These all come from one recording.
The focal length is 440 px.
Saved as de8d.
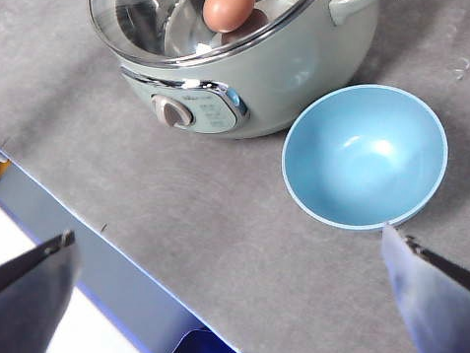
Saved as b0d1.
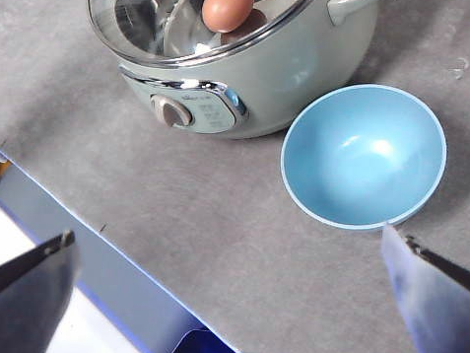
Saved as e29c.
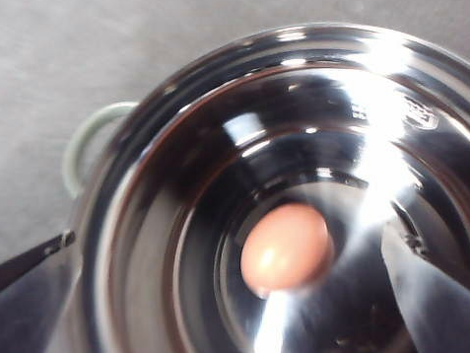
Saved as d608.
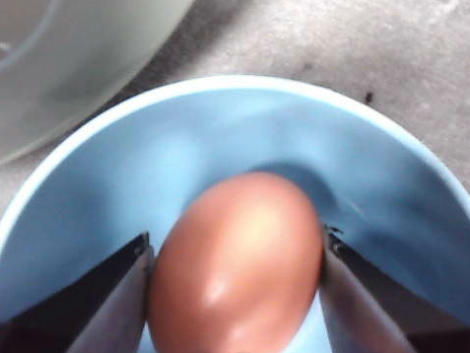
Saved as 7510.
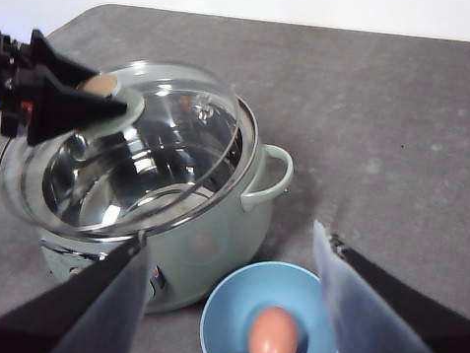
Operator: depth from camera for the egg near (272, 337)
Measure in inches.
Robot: about 15.3 inches
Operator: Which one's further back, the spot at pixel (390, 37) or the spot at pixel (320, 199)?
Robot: the spot at pixel (390, 37)
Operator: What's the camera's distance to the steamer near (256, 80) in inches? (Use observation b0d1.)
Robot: about 13.5 inches
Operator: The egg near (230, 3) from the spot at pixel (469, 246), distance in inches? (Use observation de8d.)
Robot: about 11.5 inches
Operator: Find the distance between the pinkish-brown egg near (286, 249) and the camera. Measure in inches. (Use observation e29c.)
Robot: about 10.1 inches
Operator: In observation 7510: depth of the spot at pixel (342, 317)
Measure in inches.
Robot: about 4.4 inches
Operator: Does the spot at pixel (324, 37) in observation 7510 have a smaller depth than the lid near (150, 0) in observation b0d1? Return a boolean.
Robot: false
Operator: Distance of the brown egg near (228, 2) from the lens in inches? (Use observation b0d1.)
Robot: about 16.3 inches
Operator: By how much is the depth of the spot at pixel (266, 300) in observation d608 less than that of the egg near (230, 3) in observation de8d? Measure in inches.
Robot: 12.1 inches
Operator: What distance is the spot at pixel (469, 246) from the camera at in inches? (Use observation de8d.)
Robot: about 13.2 inches
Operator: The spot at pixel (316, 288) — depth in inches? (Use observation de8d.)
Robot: about 14.4 inches
